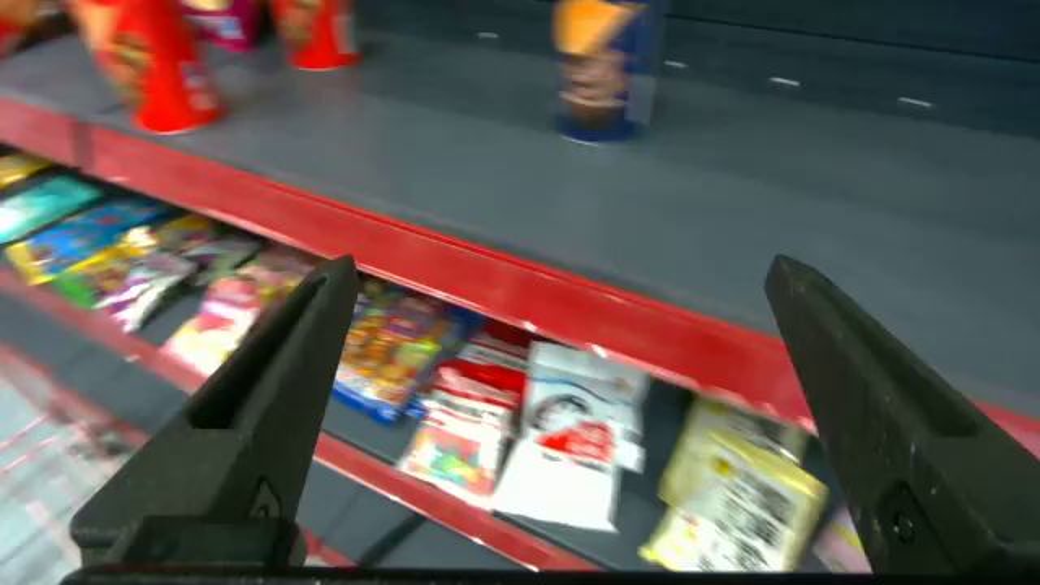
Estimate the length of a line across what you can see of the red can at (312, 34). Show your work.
True size ≈ 6.8 cm
Endpoints: (280, 34), (353, 34)
Size in pixels = 353 - 280 = 73 px
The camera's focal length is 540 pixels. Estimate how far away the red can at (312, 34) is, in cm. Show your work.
Depth = focal length * true size / size in pixels = 540 * 6.8 / 73 = 50.3 cm
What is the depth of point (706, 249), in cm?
31.6
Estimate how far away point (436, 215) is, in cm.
34.1
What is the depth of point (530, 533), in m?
0.629
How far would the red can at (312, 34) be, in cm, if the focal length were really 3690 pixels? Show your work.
Depth = focal length * true size / size in pixels = 3690 * 6.8 / 73 = 343.7 cm
